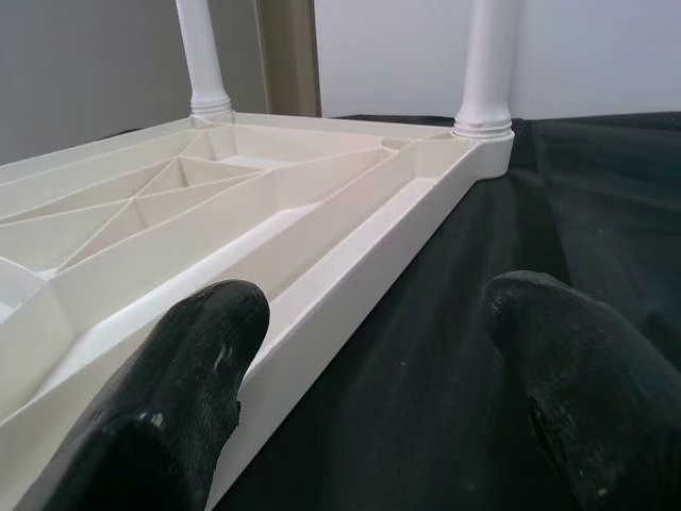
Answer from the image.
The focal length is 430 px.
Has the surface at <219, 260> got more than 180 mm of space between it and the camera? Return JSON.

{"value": true}

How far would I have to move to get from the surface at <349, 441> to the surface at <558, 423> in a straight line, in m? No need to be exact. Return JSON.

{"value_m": 0.07}

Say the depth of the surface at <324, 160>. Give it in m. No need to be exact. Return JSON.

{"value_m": 0.30}

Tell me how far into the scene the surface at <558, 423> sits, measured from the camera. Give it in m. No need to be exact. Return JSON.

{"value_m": 0.07}

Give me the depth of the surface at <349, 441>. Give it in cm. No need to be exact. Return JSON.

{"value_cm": 13}

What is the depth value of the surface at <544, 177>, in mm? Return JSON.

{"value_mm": 309}

